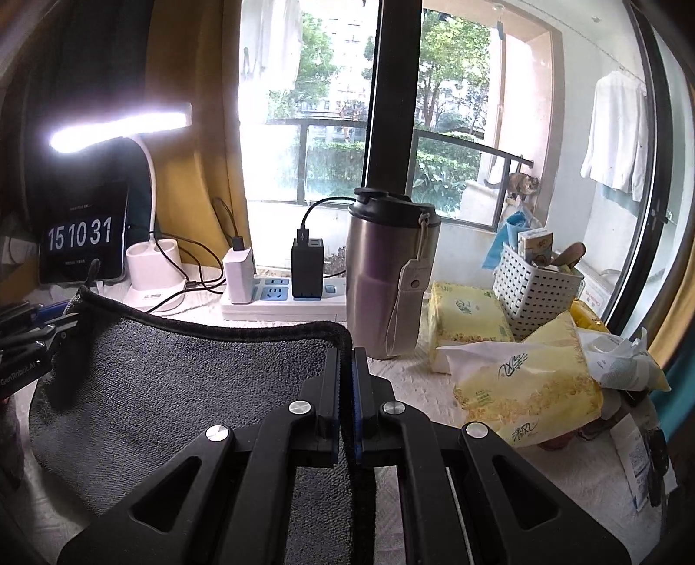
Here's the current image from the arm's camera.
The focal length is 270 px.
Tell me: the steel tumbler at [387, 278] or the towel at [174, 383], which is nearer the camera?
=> the towel
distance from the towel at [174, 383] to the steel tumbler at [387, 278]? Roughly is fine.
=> It's about 185 millimeters.
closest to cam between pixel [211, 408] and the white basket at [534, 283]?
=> Pixel [211, 408] is closest.
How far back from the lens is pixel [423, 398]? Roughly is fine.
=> Estimated at 232 millimeters.
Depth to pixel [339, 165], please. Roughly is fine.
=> Approximately 1698 millimeters.
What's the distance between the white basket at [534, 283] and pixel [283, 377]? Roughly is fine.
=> About 282 millimeters, straight-line.
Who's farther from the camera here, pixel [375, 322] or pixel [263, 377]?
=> Pixel [375, 322] is further away.
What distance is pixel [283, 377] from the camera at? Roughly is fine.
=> Depth: 142 millimeters.
